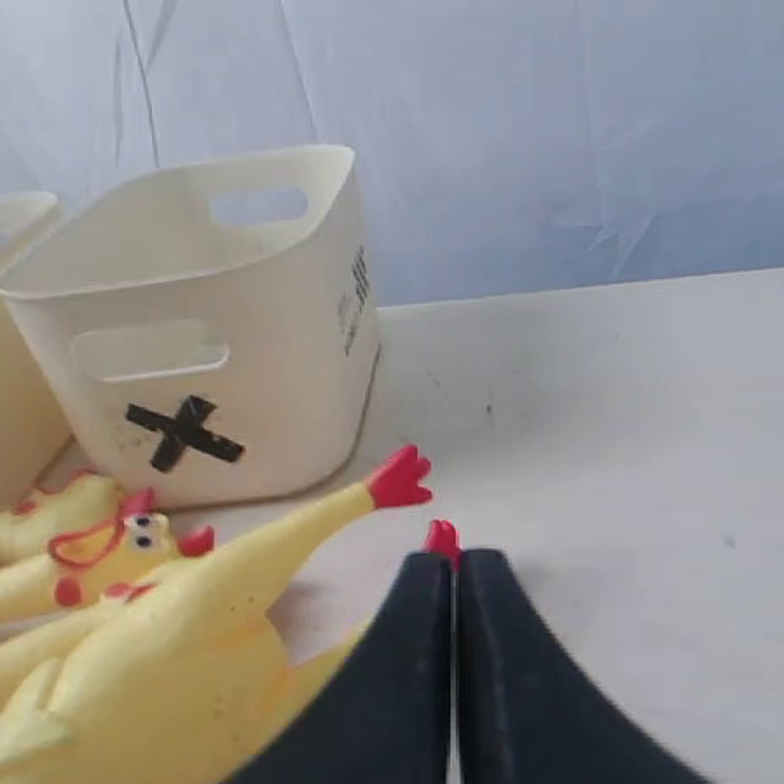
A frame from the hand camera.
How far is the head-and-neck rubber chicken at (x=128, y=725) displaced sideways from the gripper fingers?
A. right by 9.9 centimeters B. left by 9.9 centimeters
B

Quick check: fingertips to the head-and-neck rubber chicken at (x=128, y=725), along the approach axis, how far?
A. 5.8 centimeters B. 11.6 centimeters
B

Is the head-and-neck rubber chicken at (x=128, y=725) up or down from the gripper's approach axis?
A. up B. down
B

